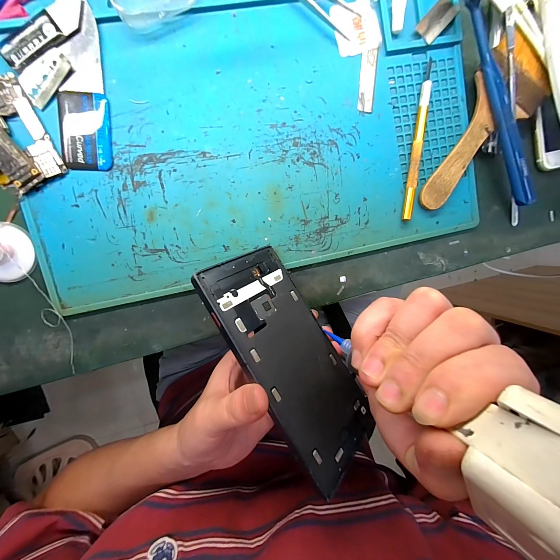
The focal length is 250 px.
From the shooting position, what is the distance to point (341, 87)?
0.697 ft

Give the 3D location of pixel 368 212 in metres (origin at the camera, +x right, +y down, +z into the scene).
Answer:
(0.080, -0.060, 0.226)

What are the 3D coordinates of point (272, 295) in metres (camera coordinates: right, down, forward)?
(-0.005, 0.012, 0.194)

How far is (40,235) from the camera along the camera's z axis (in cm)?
19.8

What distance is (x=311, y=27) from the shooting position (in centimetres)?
20.4

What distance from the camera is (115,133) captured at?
0.195 meters

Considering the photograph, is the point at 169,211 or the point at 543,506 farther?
the point at 169,211

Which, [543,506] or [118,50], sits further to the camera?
[118,50]

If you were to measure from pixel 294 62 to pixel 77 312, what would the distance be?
0.890 ft

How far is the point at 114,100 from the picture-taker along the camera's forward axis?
192 mm

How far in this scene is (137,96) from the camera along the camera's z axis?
19.4 centimetres

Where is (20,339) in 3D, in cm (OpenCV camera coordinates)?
(-21.1, 4.9, 20.4)

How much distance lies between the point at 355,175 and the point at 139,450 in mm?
317

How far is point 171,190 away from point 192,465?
0.732 ft

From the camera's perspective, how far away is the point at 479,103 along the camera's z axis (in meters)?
0.217

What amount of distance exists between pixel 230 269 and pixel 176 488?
0.210m

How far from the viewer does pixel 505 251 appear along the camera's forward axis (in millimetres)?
246

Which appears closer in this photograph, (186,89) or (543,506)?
(543,506)

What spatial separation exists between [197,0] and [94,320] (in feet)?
0.853

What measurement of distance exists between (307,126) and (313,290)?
0.461 ft

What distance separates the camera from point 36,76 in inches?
7.25
